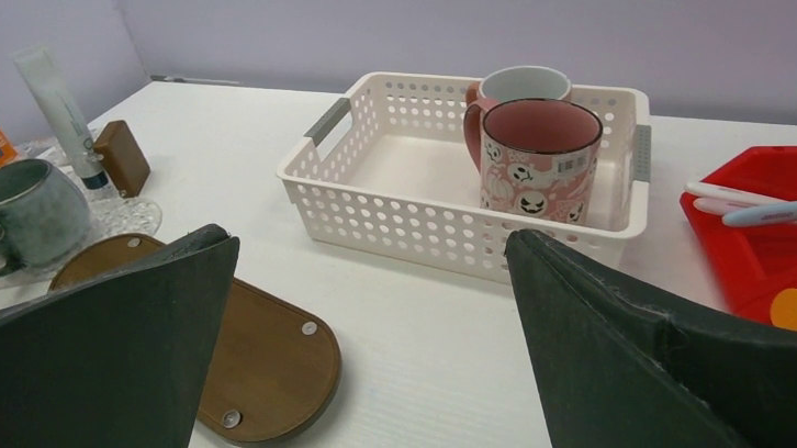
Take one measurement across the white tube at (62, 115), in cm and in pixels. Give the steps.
Actual size ~ 16.7 cm
Edge pixels: (27, 48), (100, 186)
Size in pixels = sqrt((100 - 27)**2 + (186 - 48)**2) = 156 px
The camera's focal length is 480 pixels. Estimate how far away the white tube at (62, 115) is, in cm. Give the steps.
Distance from the camera = focal length * actual size / size in pixels = 480 * 16.7 / 156 = 51.4 cm
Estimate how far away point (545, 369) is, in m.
0.119
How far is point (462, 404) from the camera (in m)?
0.316
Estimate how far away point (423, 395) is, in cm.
32.5
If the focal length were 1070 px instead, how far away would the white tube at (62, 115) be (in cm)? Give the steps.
Distance from the camera = focal length * actual size / size in pixels = 1070 * 16.7 / 156 = 114.5 cm
